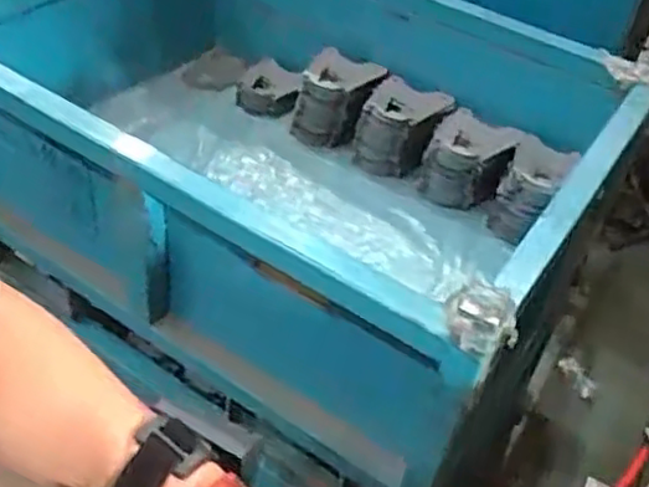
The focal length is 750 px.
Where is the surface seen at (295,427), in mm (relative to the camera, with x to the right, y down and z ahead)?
(-38, 241, 1003)

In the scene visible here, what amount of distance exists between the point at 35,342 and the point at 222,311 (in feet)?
1.920

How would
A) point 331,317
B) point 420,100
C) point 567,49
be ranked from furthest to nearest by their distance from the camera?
point 420,100 > point 567,49 > point 331,317

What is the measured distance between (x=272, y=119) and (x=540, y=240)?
27.42 inches

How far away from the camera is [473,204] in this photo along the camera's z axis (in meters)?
1.294

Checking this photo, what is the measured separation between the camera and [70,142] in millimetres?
925

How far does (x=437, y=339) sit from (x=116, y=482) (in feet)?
1.384

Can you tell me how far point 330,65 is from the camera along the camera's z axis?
1331mm

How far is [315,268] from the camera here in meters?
0.798

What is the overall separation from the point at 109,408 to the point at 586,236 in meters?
1.656

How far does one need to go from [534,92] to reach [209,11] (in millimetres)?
675

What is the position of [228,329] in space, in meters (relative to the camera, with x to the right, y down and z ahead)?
(-0.127, 0.114, 1.005)

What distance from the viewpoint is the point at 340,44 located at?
4.588ft

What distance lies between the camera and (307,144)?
141.3 cm

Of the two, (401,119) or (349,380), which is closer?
(349,380)

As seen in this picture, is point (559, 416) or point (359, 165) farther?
point (559, 416)

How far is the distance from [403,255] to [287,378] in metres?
0.327

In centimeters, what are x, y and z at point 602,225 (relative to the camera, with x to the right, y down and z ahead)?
(74.3, -4.9, 202.7)

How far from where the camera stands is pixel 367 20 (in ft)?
4.365

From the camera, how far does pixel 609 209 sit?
6.695 ft

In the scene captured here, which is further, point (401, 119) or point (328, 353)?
point (401, 119)

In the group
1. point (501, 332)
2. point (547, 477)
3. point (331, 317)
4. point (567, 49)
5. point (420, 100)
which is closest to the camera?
point (501, 332)

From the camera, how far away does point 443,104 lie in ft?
4.376
